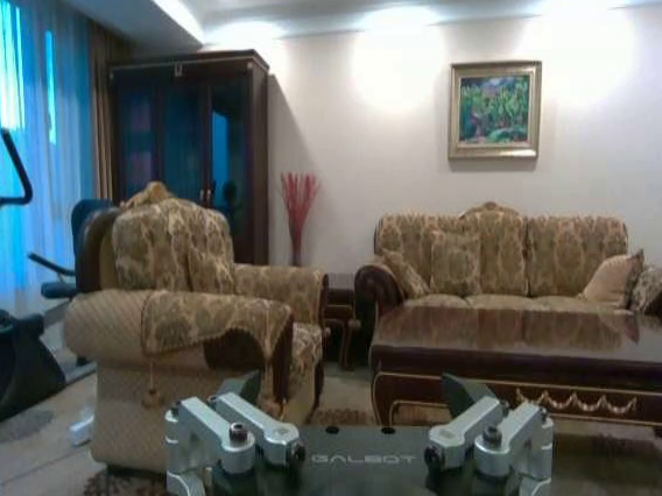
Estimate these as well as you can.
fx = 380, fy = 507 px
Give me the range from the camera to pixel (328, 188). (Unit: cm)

around 366.9 cm

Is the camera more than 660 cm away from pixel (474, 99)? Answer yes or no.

no

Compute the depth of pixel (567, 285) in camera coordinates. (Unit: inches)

around 116.7 in

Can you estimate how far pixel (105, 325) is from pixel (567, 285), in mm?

around 3156 mm

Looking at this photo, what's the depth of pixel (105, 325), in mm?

around 1547 mm

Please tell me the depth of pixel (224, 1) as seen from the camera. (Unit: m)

around 3.642 m

